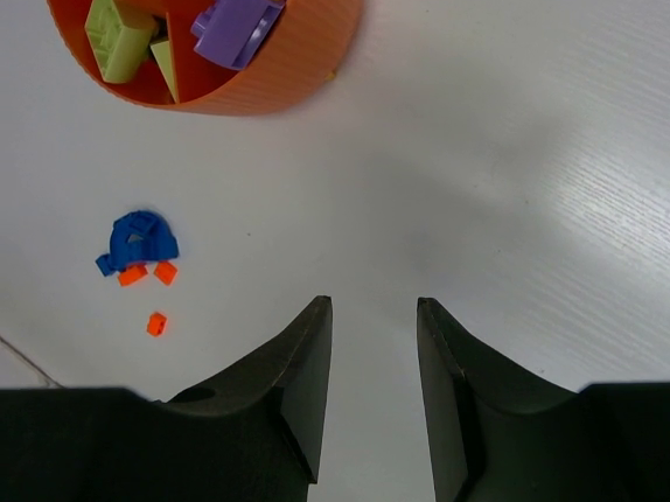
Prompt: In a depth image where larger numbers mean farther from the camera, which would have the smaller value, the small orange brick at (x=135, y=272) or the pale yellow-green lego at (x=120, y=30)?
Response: The pale yellow-green lego

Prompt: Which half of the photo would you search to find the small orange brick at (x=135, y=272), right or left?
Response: Left

